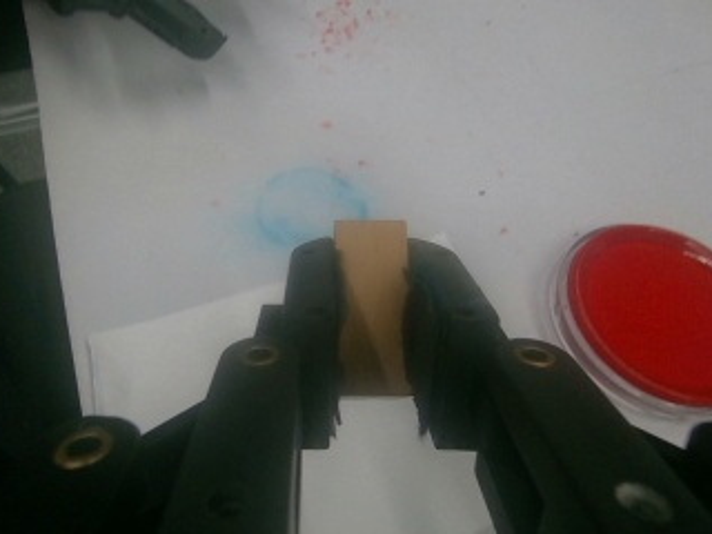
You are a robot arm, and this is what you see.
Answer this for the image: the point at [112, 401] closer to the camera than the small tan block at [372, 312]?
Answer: no
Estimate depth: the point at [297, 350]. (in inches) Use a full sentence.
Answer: Along the camera's viewing axis, the point at [297, 350] is 3.0 inches out.
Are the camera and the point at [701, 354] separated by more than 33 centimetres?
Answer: no
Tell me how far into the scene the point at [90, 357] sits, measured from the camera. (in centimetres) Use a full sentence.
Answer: Seen from the camera, the point at [90, 357] lies at a depth of 17.0 centimetres.
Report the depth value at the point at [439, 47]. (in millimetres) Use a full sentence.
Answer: In this image, the depth of the point at [439, 47] is roughly 281 millimetres.
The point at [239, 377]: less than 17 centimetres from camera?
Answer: yes
